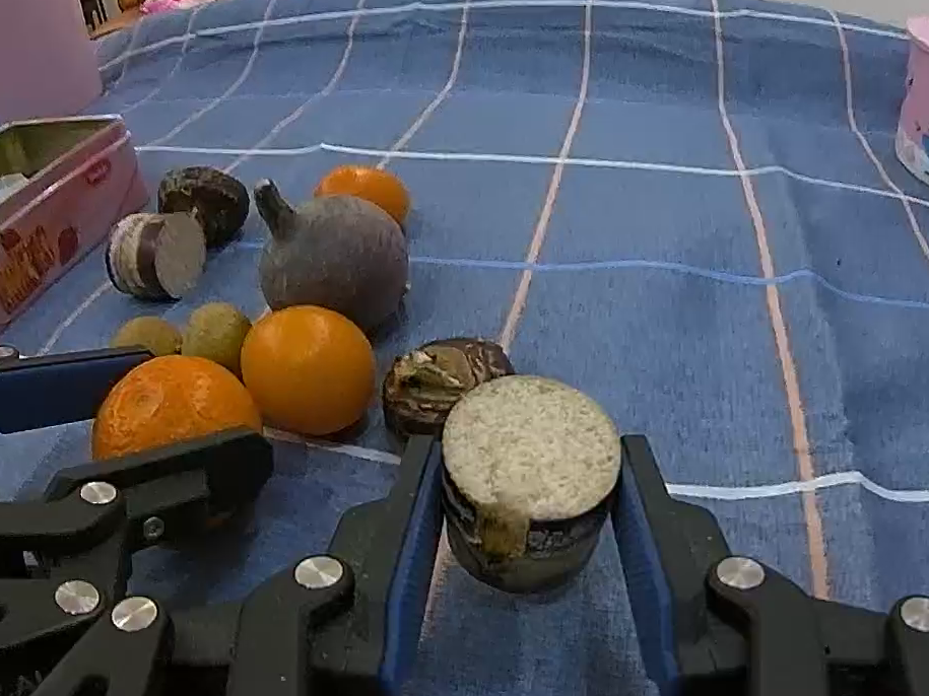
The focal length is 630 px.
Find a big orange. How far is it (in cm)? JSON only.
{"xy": [303, 360], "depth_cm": 15.4}
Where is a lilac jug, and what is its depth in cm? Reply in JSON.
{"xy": [20, 25], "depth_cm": 37.2}
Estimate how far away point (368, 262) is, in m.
0.181
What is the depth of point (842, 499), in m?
0.136
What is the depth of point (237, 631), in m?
0.063
